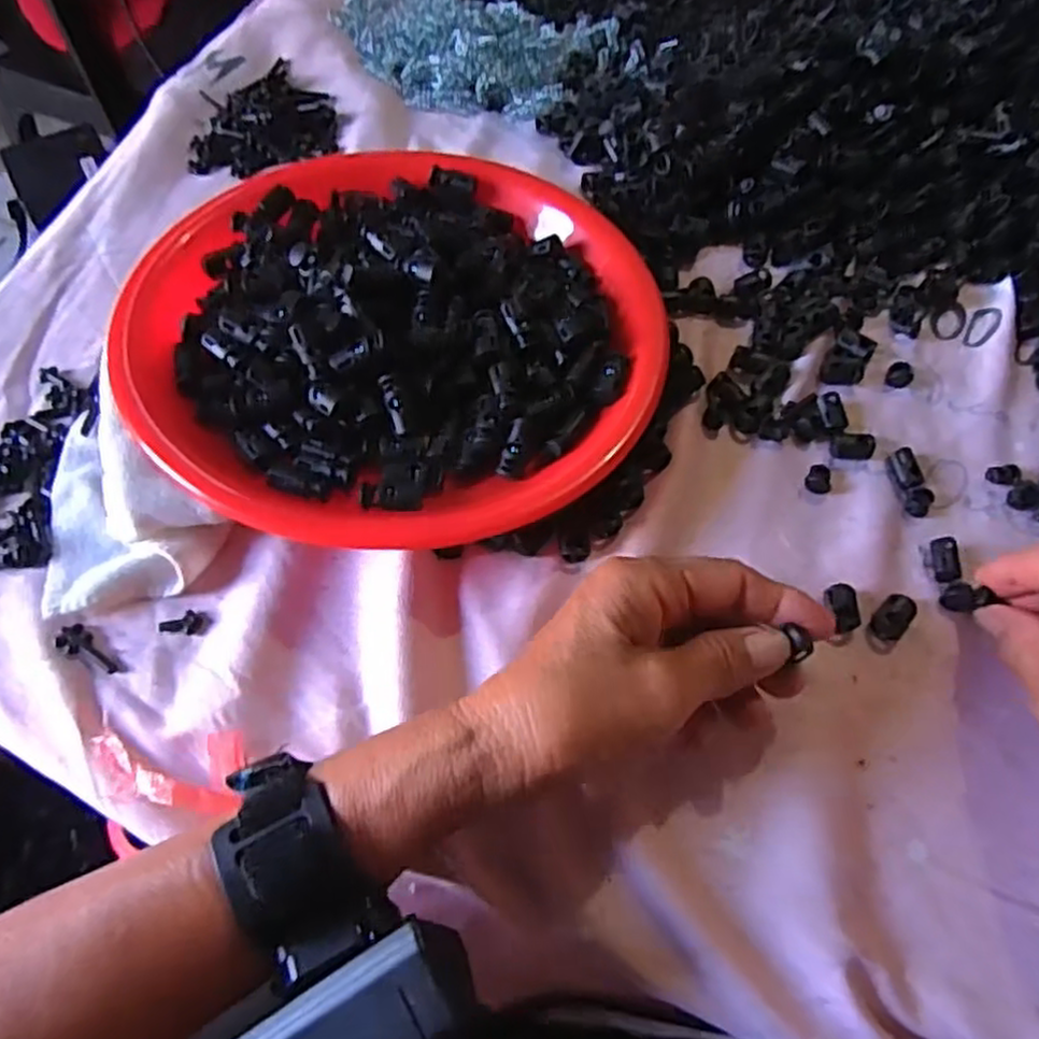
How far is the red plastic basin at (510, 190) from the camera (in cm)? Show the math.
Edge pixels: (104, 352), (670, 348)
Actual span ≈ 28.1 cm
Apparent span = sqrt((670 - 104)^2 + (352 - 348)^2) = 566 px
Focal length ≈ 750 px
Depth = focal length * actual span / apparent span = 750 * 28.1 / 566 = 37.2 cm
